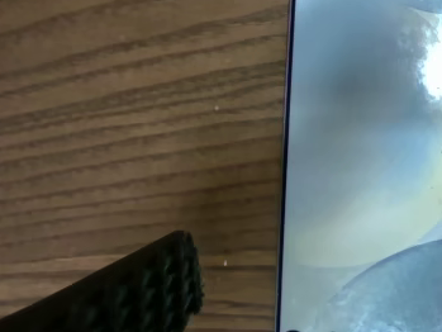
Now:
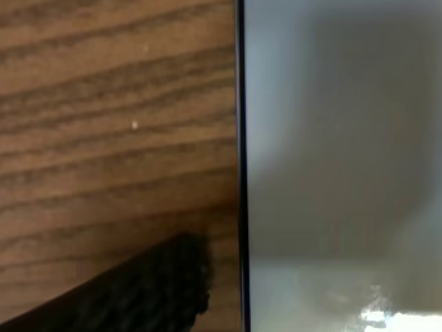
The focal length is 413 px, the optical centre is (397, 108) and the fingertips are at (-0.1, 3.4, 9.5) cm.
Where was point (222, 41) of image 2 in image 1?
[275, 58]
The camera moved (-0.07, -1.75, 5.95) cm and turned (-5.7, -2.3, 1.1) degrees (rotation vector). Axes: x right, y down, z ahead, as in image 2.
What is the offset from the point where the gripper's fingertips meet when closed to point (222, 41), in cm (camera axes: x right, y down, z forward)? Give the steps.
Match in image 1: (275, 58)
Lens distortion: small
Corrected for the turn = (275, 58) rotated by (5.7, 2.3, -1.1) degrees = (290, 19)
Shift in x = 290 − 222 = 68 px
Pixels from centre = 290 − 397 = -107 px
Depth = (focal length × move right − pixels from centre × move ahead) / shift = (413 × (-0.07) − (-107) × 5.95) / 68 = (-28.91 − (-636.65)) / 68 = 607.74 / 68 = 8.9 cm
Right of the camera = (x − centre x) × depth / focal length = (222 − 397) × 8.9 / 413 = -3.8 cm
Down from the camera = (y − centre y) × depth / focal length = (41 − 108) × 8.9 / 413 = -1.4 cm
Offset = (right, down, depth) − fingertips = (-3.8, -1.4, 8.9) − (-0.1, 3.4, 9.5) = (-3.7, -4.8, -0.6) cm
Between the fingers? no
